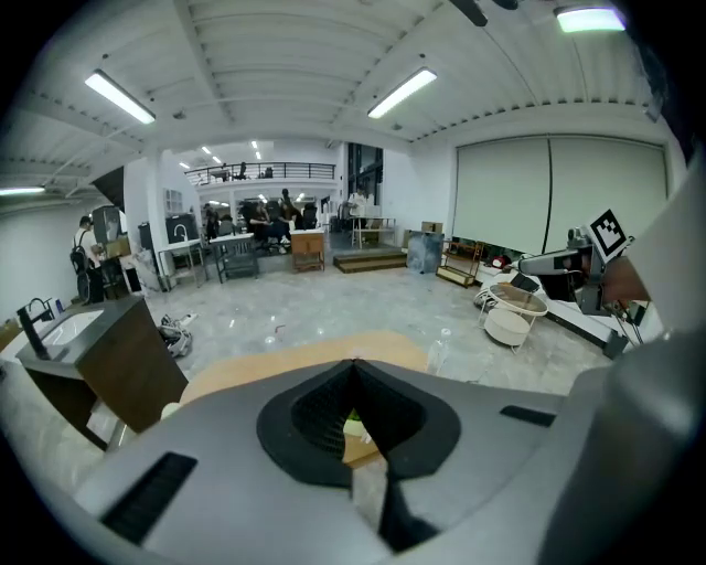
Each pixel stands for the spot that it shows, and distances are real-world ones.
[INFO] pixel x=498, y=238 to pixel x=296, y=265 straight line: 3.73 m.
[INFO] point-to-point distance pixel x=435, y=255–pixel x=417, y=228: 1.01 m.
[INFO] pixel x=383, y=145 observed depth: 3.03 m.
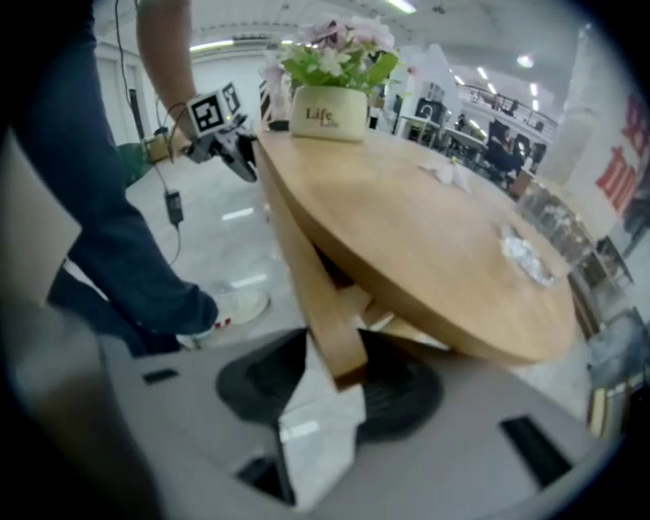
[INFO] pixel x=282, y=324 to pixel x=278, y=300 straight line: 0.09 m.
[INFO] point-to-point distance pixel x=264, y=305–pixel x=269, y=323: 0.07 m.
[INFO] pixel x=264, y=305 observed depth: 0.48 m.
